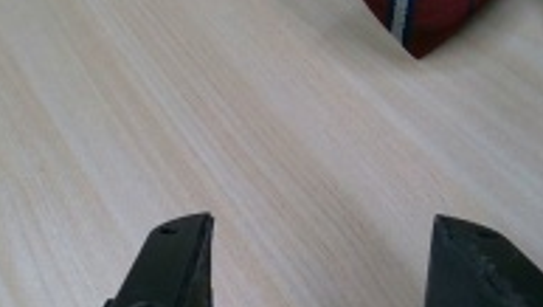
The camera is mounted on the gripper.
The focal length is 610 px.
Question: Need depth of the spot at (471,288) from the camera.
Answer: ~8.2 centimetres

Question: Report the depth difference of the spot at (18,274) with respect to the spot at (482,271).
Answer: ~10.5 centimetres

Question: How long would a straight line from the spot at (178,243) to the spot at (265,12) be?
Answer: ~12.7 centimetres

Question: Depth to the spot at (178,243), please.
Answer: ~9.1 centimetres

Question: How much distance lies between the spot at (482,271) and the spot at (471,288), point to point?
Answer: ~0.3 centimetres

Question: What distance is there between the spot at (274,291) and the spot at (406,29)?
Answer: ~8.1 centimetres

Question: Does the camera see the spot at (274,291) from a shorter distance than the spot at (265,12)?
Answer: yes

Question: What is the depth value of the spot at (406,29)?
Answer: ~17.5 centimetres

